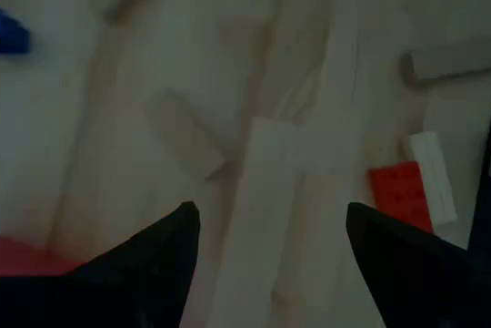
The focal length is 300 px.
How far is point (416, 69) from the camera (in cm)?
23.6
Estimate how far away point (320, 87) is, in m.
0.247
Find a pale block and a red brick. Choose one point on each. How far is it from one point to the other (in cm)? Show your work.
Pale block: at (431, 174), depth ≈ 22.7 cm
Red brick: at (400, 196), depth ≈ 22.5 cm
Difference across the image ≈ 3.1 cm
Depth difference = 22.7 − 22.5 = 0.2 cm
Total distance = √(difference across the image² + depth difference²) = √(3.1² + 0.2²) = 3.1 cm
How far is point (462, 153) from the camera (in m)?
0.245
